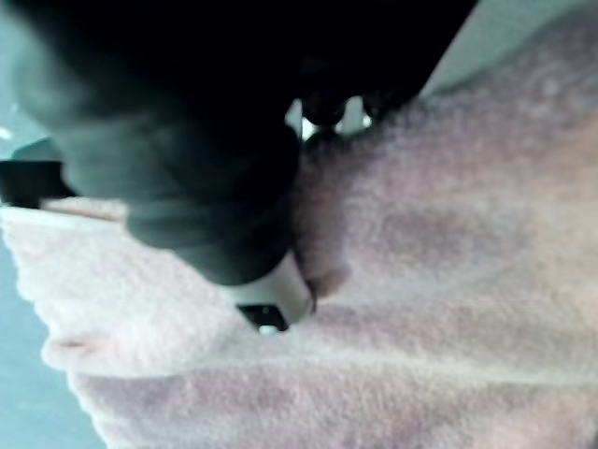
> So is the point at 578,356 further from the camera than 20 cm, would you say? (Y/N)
N.
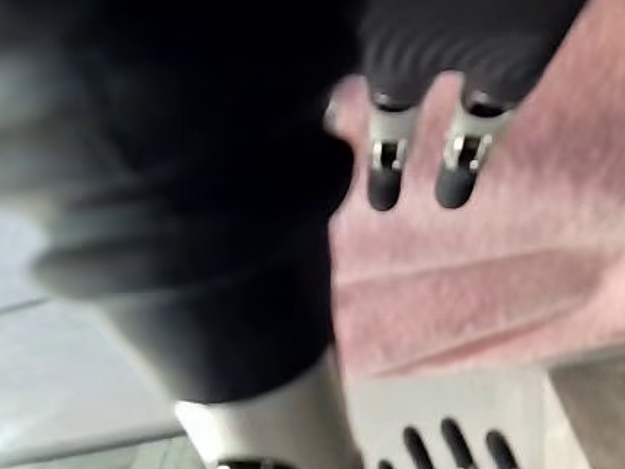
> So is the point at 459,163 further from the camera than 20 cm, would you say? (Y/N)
N.
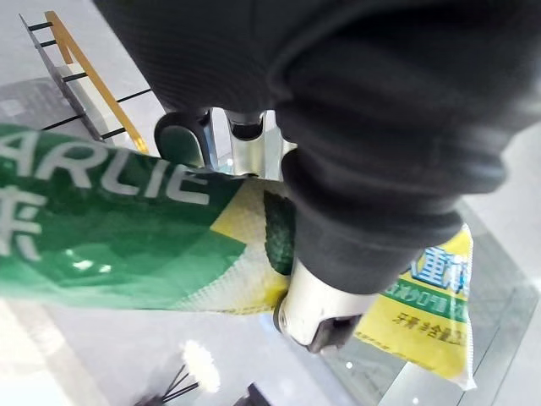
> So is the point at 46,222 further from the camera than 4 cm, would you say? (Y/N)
Y.
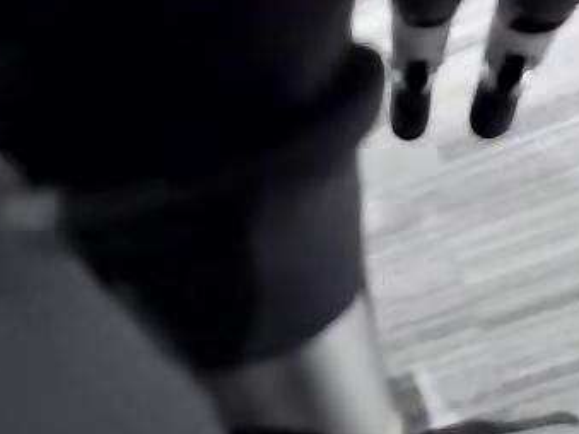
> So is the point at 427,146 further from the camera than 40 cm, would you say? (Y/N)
Y.
